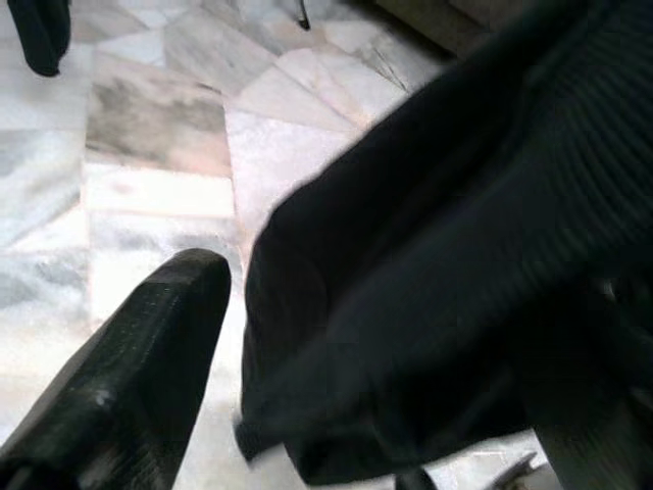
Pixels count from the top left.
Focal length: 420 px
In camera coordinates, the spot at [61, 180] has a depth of 857 mm.
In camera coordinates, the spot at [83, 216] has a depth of 826 mm.
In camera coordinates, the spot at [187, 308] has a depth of 68 mm.
